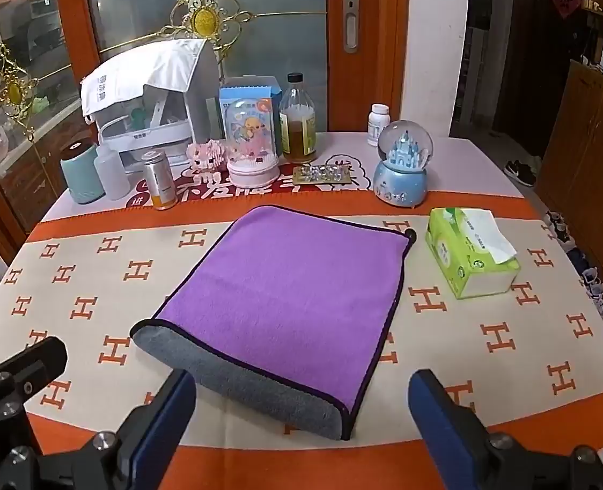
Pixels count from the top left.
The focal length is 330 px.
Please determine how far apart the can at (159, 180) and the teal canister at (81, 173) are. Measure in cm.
23.8 cm
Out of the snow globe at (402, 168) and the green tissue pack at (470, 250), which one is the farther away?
the snow globe
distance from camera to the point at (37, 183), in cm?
94.8 cm
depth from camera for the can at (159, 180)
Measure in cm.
57.2 cm
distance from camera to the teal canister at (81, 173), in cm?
61.2 cm
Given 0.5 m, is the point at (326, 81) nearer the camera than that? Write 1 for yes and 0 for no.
0
